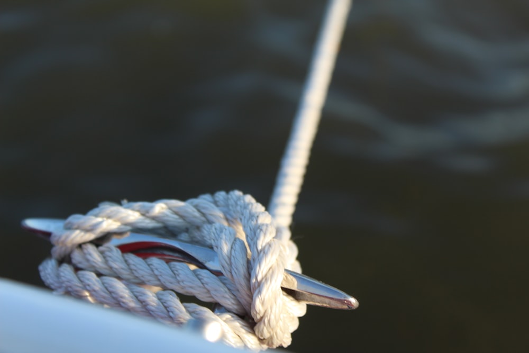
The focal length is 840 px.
estimated depth of the rope coil at (162, 280): 466 millimetres
